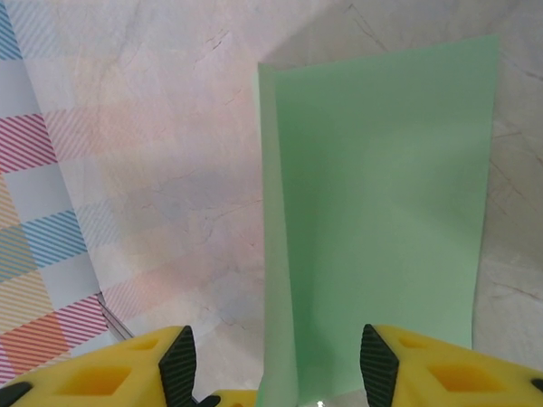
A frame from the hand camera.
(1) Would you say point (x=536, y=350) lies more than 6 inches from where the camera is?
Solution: No.
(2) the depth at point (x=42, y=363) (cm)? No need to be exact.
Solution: The camera is 64 centimetres from point (x=42, y=363).
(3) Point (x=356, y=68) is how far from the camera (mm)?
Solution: Approximately 122 millimetres.
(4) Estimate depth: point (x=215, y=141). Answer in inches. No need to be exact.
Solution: The depth is 8 inches.
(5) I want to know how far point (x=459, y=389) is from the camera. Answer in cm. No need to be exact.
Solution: Point (x=459, y=389) sits about 7 centimetres away.
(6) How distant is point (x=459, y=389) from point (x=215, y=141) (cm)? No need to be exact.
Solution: Just about 17 centimetres.
